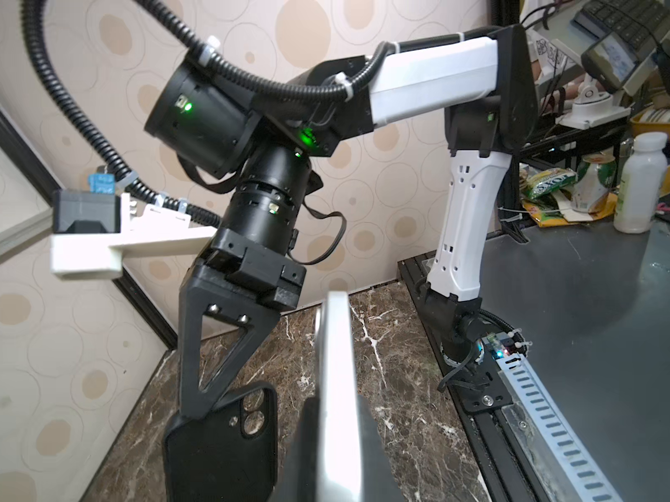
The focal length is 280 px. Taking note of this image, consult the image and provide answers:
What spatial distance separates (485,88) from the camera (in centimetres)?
31.3

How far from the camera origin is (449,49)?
28.4 centimetres

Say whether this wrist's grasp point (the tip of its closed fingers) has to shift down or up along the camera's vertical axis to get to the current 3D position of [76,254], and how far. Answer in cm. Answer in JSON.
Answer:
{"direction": "up", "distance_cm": 4.9}

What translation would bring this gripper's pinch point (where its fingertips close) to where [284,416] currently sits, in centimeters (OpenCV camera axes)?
(-9.3, 23.9, 43.1)

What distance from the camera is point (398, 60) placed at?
258 mm

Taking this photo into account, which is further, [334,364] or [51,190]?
[51,190]

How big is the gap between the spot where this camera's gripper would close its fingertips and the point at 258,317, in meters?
0.12

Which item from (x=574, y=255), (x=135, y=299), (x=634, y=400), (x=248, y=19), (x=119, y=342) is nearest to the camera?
(x=634, y=400)

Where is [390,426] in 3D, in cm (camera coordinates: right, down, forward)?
(8.9, 26.3, 44.9)

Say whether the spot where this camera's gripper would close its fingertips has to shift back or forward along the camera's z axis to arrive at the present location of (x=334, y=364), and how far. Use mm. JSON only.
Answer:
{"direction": "back", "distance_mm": 27}

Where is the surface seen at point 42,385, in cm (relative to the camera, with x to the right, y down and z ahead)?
(-58.1, 25.0, 55.6)

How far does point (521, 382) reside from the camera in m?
0.43

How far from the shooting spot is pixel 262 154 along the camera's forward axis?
23.1 cm

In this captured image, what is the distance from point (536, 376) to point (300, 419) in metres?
0.50

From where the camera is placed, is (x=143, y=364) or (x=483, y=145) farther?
(x=143, y=364)

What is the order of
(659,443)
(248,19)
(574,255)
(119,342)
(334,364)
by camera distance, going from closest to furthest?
1. (334,364)
2. (659,443)
3. (248,19)
4. (574,255)
5. (119,342)

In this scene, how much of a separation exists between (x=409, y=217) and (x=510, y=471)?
503 mm

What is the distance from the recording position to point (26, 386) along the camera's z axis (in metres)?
0.53

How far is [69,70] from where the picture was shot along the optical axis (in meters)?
0.56

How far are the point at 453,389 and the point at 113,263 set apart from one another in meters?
0.49

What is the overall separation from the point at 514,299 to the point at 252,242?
56.7cm

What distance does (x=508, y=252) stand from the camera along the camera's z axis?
66.9 cm

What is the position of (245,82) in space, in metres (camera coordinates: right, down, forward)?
(-0.062, -0.109, 0.194)

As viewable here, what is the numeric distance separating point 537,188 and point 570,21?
1.222ft

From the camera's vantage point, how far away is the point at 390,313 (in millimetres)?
645

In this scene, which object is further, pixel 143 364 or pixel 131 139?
pixel 143 364

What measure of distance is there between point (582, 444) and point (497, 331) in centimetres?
18.4
